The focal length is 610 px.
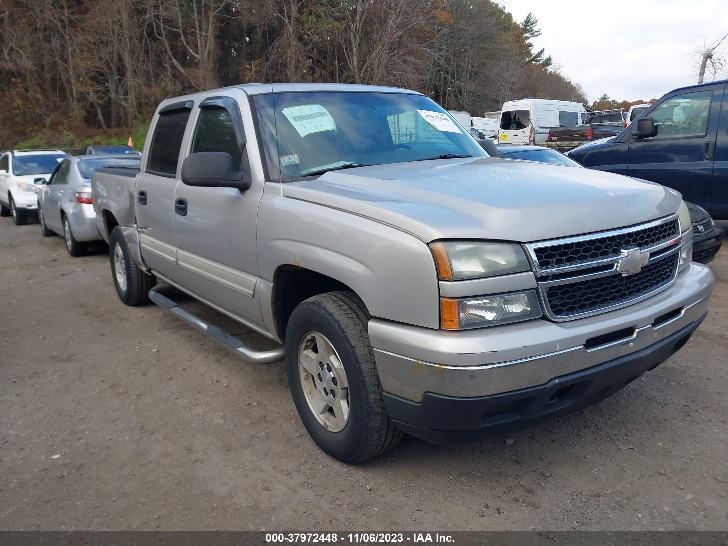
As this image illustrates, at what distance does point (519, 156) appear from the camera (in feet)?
25.0

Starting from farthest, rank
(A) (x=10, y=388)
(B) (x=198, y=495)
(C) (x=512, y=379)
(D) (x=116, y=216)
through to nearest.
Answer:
1. (D) (x=116, y=216)
2. (A) (x=10, y=388)
3. (B) (x=198, y=495)
4. (C) (x=512, y=379)

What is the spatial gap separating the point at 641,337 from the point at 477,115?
43.3 m

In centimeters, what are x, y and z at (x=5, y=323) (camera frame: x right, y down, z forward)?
(-337, 47, 574)

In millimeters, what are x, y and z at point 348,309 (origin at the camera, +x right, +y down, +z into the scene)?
(-72, 169, 2818)

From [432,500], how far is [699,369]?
236 cm

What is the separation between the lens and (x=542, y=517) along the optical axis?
2613 millimetres

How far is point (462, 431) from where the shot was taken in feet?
8.19

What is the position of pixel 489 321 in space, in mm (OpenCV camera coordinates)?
(493, 190, 2400)

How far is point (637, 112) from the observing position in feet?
65.6

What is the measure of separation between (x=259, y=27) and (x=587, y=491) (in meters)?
28.2

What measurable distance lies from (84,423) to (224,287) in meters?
1.16

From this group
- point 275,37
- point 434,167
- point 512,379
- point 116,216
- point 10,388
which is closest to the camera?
point 512,379

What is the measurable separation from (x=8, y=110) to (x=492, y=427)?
37.5 m

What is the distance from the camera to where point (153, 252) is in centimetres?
493

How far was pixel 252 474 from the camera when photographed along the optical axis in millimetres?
3049

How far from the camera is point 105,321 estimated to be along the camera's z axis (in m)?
5.71

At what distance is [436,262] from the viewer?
2.38 meters

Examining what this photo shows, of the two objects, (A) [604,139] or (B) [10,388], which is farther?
(A) [604,139]

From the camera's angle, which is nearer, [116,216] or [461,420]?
[461,420]

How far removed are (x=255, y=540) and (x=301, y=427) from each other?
3.30 feet

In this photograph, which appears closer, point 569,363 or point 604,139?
point 569,363

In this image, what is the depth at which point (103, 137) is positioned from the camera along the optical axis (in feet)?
105
